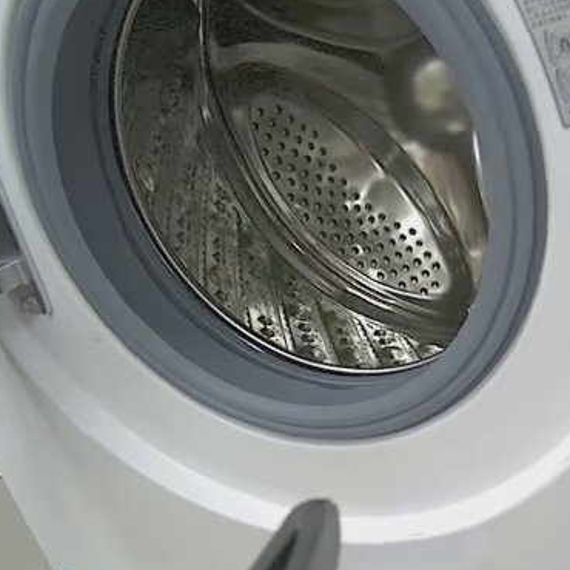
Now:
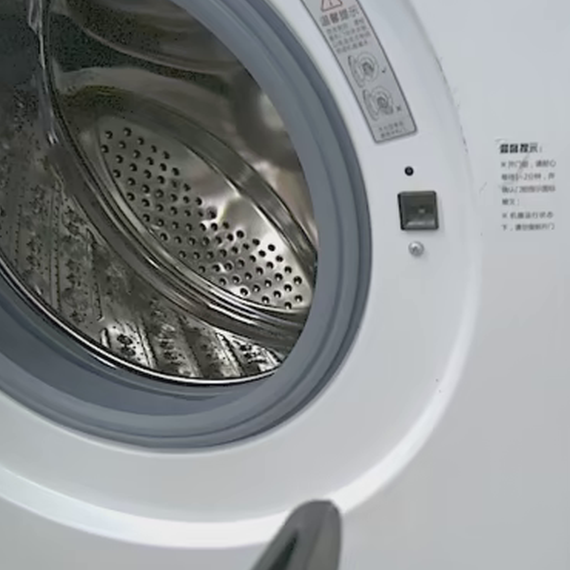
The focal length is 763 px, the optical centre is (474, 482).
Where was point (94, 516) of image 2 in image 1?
[232, 501]
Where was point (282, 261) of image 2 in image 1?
[422, 245]
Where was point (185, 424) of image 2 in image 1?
[329, 415]
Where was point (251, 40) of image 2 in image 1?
[441, 12]
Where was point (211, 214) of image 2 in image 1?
[354, 196]
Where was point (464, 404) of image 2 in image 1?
out of view
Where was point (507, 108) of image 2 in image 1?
out of view
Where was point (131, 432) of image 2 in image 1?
[276, 420]
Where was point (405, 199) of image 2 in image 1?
out of view
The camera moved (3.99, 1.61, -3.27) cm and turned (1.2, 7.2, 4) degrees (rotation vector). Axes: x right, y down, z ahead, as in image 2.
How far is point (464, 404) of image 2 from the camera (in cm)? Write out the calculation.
In image 1: out of view, so can't triangulate
Depth ≈ 49.1 cm
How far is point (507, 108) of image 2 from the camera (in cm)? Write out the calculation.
In image 1: out of view, so can't triangulate
Depth ≈ 38.6 cm
